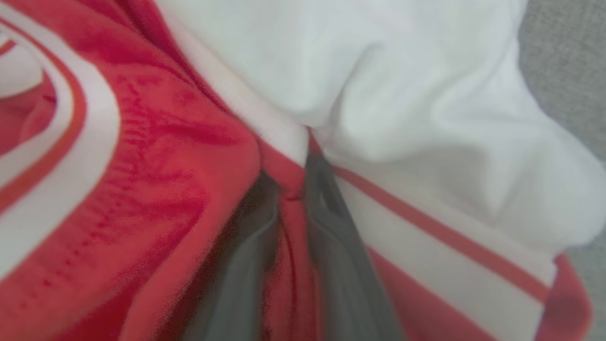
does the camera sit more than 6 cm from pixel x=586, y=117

yes

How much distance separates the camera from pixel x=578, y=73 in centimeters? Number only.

9

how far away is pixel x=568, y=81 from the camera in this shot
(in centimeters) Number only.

9

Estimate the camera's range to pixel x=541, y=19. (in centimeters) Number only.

9

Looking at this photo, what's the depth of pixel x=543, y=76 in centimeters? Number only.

9

